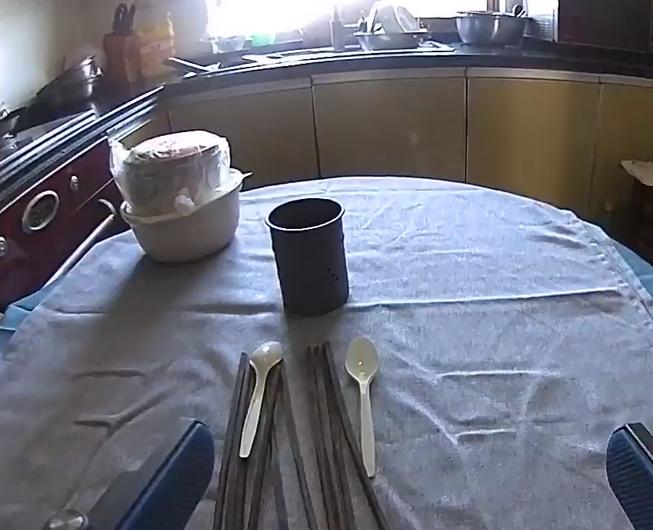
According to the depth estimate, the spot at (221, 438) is 0.368 metres from the camera.
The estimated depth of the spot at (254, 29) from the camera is 1.725 metres.
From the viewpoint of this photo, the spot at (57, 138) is 0.783 metres away.
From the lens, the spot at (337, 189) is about 0.808 metres away.
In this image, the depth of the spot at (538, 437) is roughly 0.322 metres.
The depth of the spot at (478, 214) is 0.668 metres.
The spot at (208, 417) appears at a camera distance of 0.391 metres.
